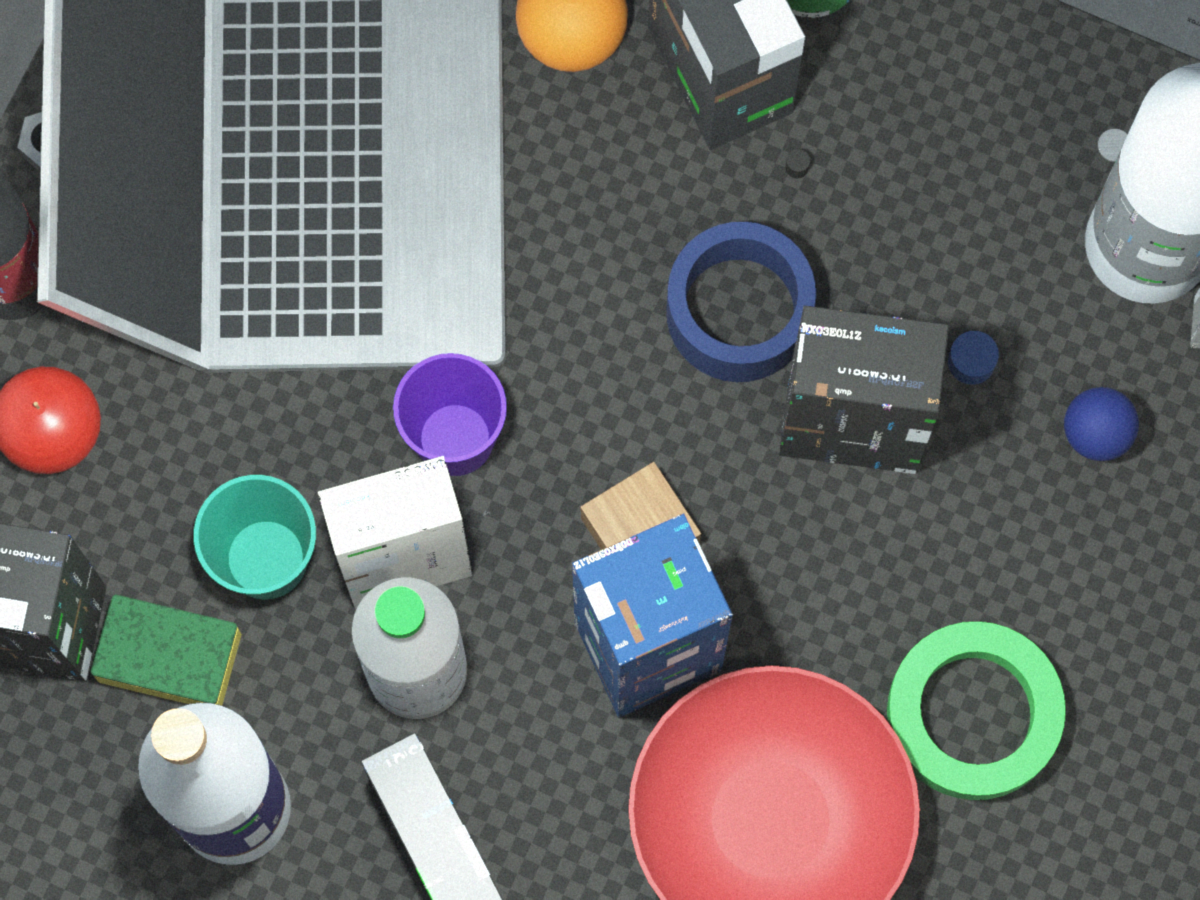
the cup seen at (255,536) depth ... 2.25 m
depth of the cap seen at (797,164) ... 2.30 m
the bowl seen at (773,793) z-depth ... 2.21 m
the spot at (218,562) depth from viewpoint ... 2.21 m
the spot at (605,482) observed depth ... 2.26 m
